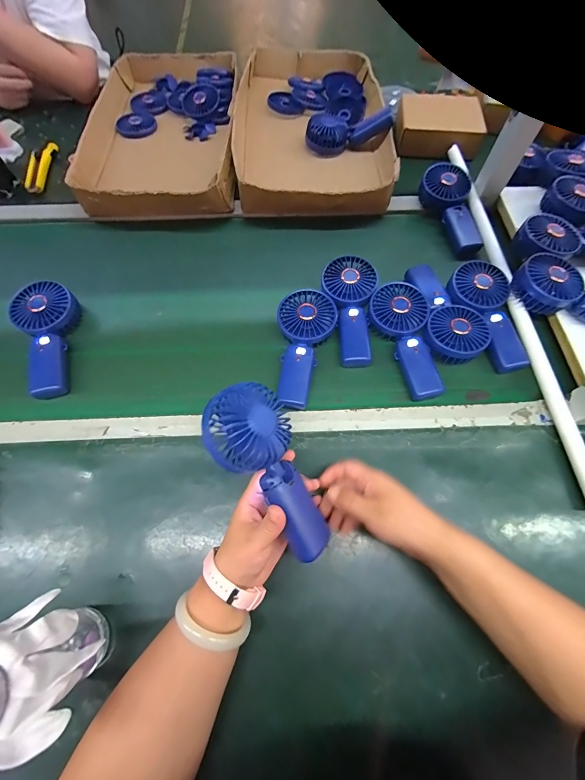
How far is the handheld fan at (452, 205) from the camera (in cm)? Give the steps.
Endpoints: (439, 162), (460, 259)
Actual size ≈ 18.3 cm
Apparent size = √((460 - 439)² + (259 - 162)²) = 99 px
Focal length ≈ 320 px
Distance from the camera = focal length · actual size / apparent size = 320 · 18.3 / 99 = 59.2 cm
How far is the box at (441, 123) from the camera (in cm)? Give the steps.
Endpoints: (394, 128), (487, 128)
Actual size ≈ 19.1 cm
Apparent size = 487 - 394 = 93 px
Distance from the camera = focal length · actual size / apparent size = 320 · 19.1 / 93 = 65.7 cm
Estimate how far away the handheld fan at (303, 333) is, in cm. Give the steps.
Endpoints: (303, 289), (303, 409)
Actual size ≈ 17.9 cm
Apparent size = 409 - 289 = 120 px
Distance from the camera = focal length · actual size / apparent size = 320 · 17.9 / 120 = 47.7 cm
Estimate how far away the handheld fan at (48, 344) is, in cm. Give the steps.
Endpoints: (34, 282), (64, 395)
Actual size ≈ 17.7 cm
Apparent size = √((64 - 34)² + (395 - 282)²) = 117 px
Distance from the camera = focal length · actual size / apparent size = 320 · 17.7 / 117 = 48.4 cm
